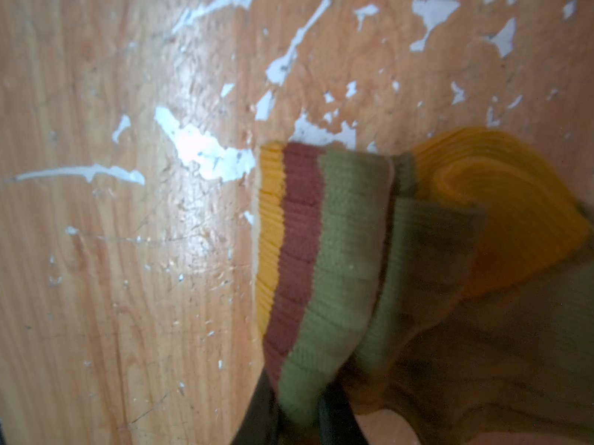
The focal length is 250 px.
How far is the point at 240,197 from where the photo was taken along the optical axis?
0.306 feet

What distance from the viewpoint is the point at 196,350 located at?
11.2 cm

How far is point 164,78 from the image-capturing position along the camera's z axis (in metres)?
0.083

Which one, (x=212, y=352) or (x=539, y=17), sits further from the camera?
(x=212, y=352)

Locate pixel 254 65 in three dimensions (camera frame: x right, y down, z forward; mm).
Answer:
(-14, -49, 81)

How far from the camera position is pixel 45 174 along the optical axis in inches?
3.69

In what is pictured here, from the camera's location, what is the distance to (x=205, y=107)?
0.085m

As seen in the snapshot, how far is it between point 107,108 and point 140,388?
0.115m

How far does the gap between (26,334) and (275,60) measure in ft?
0.504

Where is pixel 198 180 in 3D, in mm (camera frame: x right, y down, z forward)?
(-36, -15, 92)

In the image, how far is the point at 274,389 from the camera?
6.4 cm

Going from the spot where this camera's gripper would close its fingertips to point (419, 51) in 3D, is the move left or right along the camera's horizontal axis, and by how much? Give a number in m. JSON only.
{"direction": "right", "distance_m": 0.040}

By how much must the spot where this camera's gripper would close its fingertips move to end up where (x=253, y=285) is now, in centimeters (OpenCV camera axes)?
(-1.7, -2.4, 0.6)

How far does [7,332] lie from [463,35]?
0.212 m

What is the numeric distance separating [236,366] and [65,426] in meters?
0.096

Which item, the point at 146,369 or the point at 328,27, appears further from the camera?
the point at 146,369

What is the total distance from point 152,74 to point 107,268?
0.073 m

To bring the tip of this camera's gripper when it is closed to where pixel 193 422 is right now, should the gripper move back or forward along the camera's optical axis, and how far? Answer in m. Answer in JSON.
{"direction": "forward", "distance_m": 0.028}

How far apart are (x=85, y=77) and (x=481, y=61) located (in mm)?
132

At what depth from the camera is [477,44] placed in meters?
0.077

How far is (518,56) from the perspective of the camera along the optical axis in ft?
0.254

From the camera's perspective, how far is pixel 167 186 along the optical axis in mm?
93

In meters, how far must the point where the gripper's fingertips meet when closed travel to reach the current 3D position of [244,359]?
0.030

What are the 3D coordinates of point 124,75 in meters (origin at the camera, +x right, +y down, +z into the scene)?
(-0.059, -0.047, 0.083)

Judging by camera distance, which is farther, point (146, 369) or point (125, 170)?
point (146, 369)
